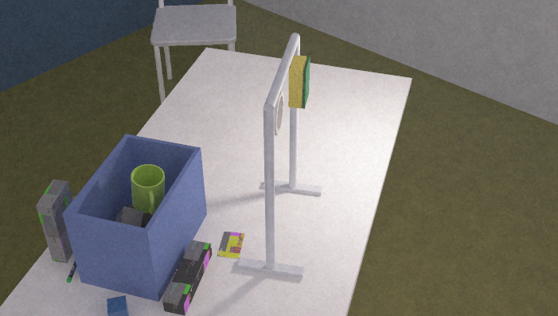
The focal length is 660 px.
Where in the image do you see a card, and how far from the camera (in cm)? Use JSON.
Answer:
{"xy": [231, 244], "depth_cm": 163.9}

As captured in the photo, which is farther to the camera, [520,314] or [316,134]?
[520,314]

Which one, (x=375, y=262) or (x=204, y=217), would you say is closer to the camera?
(x=204, y=217)

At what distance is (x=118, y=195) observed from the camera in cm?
162.7

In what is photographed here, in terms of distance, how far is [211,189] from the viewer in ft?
5.917

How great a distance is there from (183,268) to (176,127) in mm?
618

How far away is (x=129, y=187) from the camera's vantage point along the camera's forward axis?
168.1 cm

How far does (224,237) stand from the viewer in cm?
165.8

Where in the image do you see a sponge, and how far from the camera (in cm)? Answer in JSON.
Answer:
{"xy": [298, 81], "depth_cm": 150.2}

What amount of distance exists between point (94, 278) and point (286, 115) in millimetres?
825

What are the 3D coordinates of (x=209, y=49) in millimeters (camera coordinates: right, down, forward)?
(-253, -396, 2407)

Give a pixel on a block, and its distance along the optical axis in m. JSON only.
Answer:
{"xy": [118, 310], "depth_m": 1.428}

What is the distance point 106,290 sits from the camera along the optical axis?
1526 millimetres

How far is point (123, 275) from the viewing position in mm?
1478

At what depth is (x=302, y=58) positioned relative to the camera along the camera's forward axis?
5.000 feet

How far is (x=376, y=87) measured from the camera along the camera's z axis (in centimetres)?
220.2

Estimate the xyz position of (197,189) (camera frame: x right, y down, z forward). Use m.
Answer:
(-0.201, 0.076, 1.614)

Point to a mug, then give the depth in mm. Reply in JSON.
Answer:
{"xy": [150, 194], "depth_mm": 1482}

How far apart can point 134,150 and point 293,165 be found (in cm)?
41.2

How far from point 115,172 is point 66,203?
13.6cm
